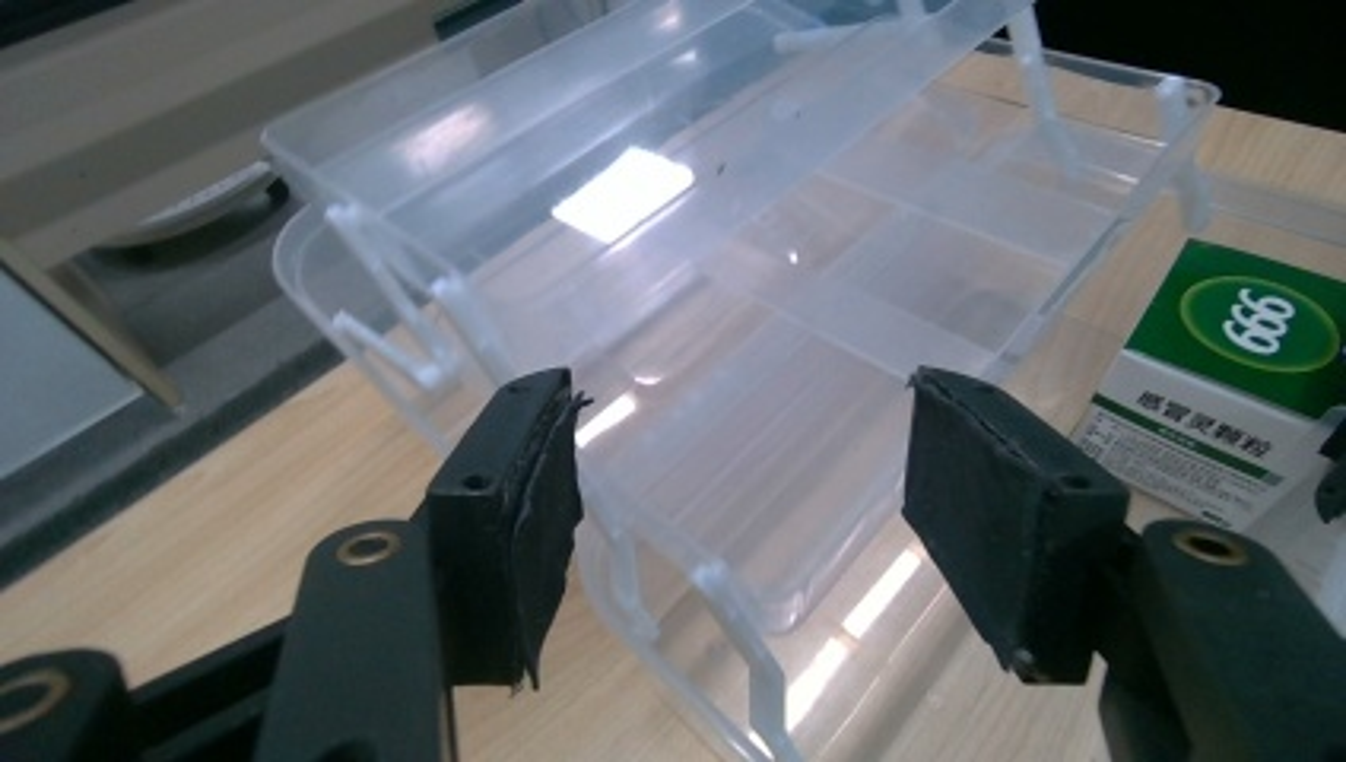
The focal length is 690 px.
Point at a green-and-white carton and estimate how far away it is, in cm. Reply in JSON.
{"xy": [1220, 382], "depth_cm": 25.9}
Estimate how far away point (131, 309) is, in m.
1.508
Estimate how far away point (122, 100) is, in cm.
104.2
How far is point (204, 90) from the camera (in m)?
1.107
